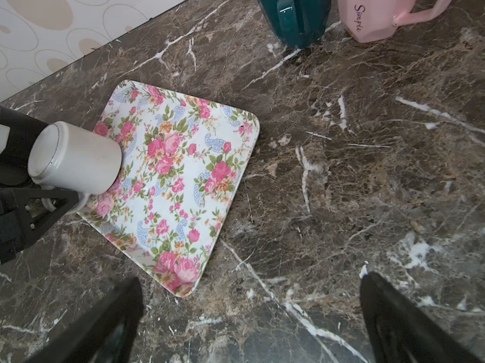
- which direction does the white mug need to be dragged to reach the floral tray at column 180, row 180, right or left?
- right
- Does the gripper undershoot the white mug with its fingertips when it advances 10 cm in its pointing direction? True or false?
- true
